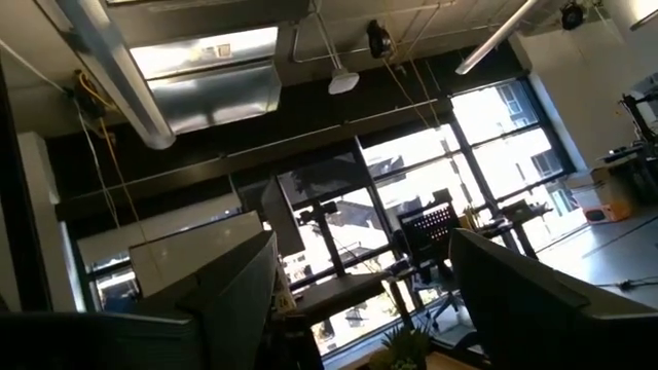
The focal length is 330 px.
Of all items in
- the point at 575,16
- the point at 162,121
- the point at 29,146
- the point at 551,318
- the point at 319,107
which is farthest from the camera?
the point at 575,16

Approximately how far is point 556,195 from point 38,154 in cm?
555.7

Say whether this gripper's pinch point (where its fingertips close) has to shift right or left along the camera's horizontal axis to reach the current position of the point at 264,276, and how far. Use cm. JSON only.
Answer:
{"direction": "left", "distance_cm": 3.0}

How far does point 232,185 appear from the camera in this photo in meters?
3.40

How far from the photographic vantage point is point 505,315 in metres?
0.08

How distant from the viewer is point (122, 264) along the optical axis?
3040mm

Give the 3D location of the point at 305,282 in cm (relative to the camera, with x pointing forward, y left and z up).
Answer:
(335.2, 30.1, -97.0)

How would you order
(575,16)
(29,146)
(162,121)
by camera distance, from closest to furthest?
(162,121) < (29,146) < (575,16)

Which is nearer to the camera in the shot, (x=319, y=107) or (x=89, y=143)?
(x=89, y=143)

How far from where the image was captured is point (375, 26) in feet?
10.90

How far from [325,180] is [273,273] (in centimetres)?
367.8

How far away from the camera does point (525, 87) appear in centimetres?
467.2

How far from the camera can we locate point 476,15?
392.0cm

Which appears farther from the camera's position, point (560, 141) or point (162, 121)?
point (560, 141)

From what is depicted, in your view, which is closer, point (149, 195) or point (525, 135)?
point (149, 195)

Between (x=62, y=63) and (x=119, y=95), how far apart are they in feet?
2.54

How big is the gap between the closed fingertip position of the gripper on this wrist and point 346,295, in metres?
1.11

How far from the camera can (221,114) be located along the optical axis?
3051mm

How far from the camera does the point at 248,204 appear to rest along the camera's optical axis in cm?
342.3

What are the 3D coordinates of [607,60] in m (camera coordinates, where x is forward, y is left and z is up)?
(4.315, -3.542, 1.640)

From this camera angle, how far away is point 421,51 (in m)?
4.12

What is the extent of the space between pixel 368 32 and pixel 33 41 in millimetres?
2703

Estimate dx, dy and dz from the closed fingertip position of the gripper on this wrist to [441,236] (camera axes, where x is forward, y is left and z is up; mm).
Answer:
(2314, -758, -355)

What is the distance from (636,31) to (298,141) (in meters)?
4.54

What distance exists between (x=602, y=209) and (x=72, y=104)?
5638 mm

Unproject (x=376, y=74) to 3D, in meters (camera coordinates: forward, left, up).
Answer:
(4.041, -0.496, 1.347)

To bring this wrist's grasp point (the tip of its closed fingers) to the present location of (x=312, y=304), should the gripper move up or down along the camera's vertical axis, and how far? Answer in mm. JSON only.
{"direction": "down", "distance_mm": 396}
